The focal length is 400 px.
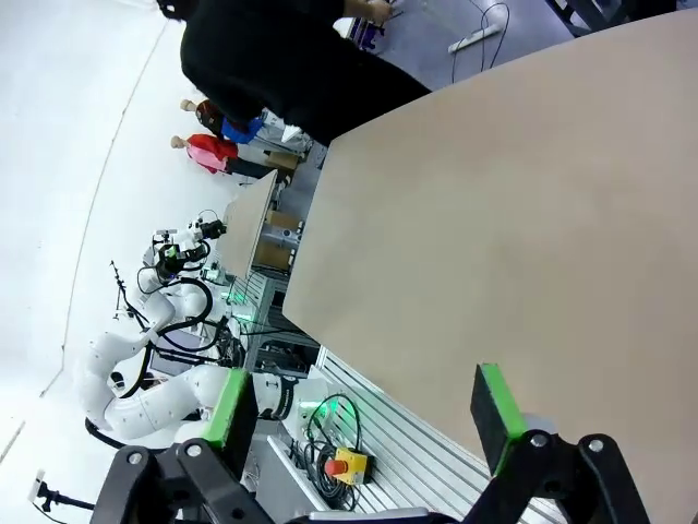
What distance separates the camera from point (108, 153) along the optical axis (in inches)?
147.50

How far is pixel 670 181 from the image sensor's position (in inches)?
12.03

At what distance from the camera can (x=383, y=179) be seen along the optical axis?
2.856 ft

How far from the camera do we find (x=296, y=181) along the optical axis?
4.88m

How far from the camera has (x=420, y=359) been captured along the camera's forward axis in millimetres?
602

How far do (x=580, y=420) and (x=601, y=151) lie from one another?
0.31 metres

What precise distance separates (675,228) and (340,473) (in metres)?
0.79

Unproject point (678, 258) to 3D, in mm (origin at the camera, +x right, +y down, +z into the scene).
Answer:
(314, -8, 286)

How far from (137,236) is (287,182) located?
1.99 meters

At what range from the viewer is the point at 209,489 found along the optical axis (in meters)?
0.08

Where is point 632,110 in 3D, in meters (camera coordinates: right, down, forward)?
(0.330, -0.183, 0.356)

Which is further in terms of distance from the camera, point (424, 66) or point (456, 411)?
point (424, 66)

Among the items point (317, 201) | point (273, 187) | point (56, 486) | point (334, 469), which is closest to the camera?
point (334, 469)

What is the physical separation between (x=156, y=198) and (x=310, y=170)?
181.7 centimetres

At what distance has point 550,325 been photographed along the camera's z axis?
1.349 feet

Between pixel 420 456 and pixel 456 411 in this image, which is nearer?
pixel 456 411

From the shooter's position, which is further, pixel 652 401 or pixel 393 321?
pixel 393 321

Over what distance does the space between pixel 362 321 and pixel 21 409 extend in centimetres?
437.2

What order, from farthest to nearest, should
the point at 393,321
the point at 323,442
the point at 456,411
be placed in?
the point at 323,442 > the point at 393,321 > the point at 456,411

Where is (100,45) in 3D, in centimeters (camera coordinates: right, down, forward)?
(-293.6, -260.0, 347.0)

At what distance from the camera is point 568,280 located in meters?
0.40

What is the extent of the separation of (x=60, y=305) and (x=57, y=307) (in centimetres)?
5.0

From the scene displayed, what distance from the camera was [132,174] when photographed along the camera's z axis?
3.92 meters
